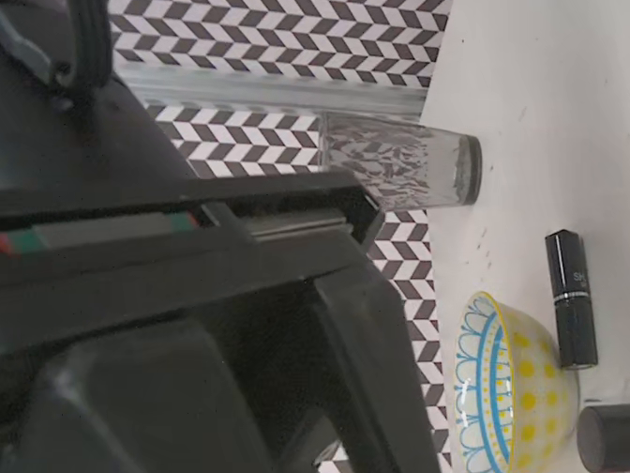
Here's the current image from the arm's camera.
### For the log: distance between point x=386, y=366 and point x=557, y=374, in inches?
around 10.4 in

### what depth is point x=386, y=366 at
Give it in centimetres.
around 11.0 cm

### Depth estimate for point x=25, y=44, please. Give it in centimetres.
around 12.7 cm

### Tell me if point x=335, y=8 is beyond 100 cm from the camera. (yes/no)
no

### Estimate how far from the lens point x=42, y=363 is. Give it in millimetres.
around 80 mm

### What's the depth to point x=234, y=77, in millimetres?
around 801 mm

